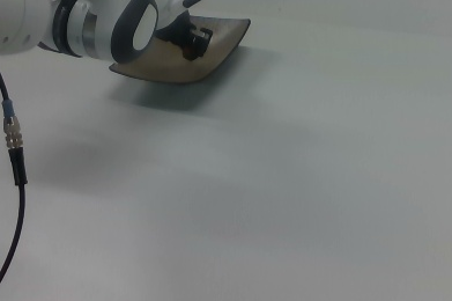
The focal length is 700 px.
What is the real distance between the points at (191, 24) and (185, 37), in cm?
3.2
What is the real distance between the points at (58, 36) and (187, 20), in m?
0.24
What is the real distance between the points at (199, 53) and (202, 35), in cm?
9.1
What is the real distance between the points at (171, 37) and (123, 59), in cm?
17.5
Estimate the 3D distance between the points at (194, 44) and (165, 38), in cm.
8.4
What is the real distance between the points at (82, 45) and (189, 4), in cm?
19.5
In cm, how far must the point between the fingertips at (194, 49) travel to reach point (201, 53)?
2.5
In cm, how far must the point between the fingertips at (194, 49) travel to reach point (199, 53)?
2.9
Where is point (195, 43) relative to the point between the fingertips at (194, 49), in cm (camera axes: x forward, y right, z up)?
-5.3, 0.7, 1.0
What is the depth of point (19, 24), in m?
0.77
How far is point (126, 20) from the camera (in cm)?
99.3
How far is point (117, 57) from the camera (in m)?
1.01
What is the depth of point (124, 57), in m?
1.01
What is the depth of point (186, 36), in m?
1.21
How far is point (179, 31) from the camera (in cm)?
117.6
